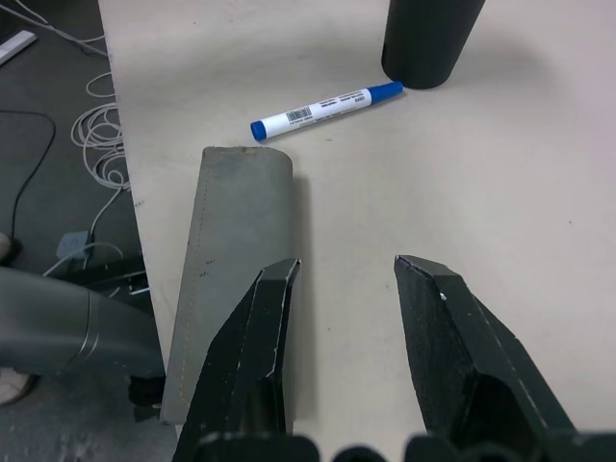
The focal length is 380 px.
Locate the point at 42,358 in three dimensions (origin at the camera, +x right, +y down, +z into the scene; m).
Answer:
(-0.257, 0.124, 0.368)

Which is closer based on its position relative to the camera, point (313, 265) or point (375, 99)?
point (313, 265)

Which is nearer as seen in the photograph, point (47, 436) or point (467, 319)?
point (467, 319)

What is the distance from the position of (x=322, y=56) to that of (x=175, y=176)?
157 millimetres

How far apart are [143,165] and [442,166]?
190 millimetres

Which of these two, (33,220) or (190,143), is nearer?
(190,143)

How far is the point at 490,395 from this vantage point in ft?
0.199

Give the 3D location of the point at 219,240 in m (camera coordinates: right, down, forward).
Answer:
(-0.041, 0.004, 0.186)

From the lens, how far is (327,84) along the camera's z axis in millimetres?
284

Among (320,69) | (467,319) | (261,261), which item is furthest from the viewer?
(320,69)

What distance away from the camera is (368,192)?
232mm

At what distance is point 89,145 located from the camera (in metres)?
1.097

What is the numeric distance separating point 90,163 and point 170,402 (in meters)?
1.101

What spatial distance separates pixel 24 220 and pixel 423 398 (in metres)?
1.156

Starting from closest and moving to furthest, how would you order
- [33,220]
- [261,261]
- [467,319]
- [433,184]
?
[467,319]
[261,261]
[433,184]
[33,220]

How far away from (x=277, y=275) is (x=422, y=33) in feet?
0.761

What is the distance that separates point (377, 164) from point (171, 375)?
6.67 inches

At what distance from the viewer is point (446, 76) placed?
0.283 meters

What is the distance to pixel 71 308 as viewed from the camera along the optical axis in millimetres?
392

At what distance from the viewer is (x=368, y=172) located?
23.9 cm

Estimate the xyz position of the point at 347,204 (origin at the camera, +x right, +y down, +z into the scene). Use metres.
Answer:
(0.026, -0.017, 0.227)

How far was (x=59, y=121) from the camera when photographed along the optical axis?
114.4 centimetres

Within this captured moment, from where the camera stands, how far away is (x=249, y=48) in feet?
0.992
